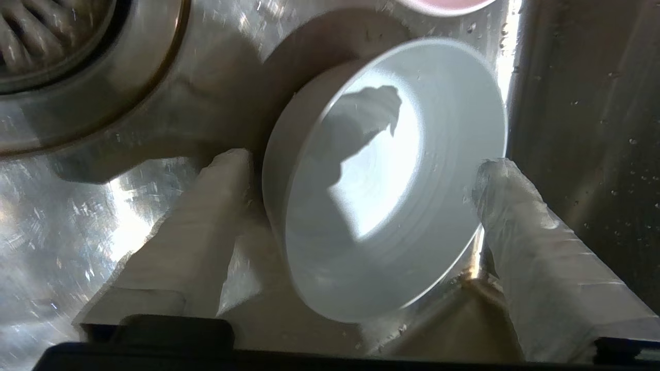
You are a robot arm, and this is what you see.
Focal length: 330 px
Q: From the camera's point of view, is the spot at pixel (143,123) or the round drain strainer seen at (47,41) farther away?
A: the spot at pixel (143,123)
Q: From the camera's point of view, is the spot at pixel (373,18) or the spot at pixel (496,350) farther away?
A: the spot at pixel (496,350)
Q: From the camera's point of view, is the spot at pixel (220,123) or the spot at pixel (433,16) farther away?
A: the spot at pixel (433,16)
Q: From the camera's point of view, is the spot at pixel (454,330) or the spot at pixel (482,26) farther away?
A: the spot at pixel (454,330)
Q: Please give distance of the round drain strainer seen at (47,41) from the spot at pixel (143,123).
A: 3.4 cm
